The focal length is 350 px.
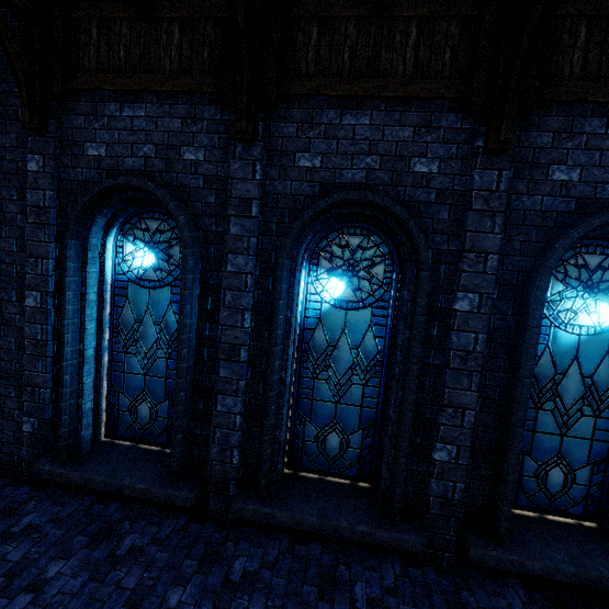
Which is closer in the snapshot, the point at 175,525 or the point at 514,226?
the point at 514,226

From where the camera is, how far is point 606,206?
13.6 ft

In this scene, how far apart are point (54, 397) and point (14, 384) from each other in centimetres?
70

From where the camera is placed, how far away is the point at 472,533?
4544mm

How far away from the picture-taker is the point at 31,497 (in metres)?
5.15

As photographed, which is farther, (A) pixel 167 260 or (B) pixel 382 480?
(A) pixel 167 260

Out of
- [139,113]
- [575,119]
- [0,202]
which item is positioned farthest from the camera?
[0,202]

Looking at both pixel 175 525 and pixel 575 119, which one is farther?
pixel 175 525

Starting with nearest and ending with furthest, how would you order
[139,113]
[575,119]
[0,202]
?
[575,119]
[139,113]
[0,202]

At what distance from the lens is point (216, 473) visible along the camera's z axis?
4978mm

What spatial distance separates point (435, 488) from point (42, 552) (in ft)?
16.3

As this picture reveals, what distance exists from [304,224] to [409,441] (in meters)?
3.13

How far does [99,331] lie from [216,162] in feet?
10.4

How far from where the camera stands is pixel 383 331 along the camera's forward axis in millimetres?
4965

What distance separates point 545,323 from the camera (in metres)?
4.71

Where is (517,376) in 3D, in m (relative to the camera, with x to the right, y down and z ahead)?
(2.52, 0.85, 4.27)

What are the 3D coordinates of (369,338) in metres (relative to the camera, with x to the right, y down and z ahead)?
(0.90, 0.47, 5.00)

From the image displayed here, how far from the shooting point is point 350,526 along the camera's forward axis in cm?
449

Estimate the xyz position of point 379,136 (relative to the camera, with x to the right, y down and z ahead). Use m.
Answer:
(0.91, -2.08, 4.34)

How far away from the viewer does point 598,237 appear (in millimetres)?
4456

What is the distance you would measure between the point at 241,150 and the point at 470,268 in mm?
3215

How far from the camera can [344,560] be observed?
469 cm

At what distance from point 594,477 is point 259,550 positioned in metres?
4.56
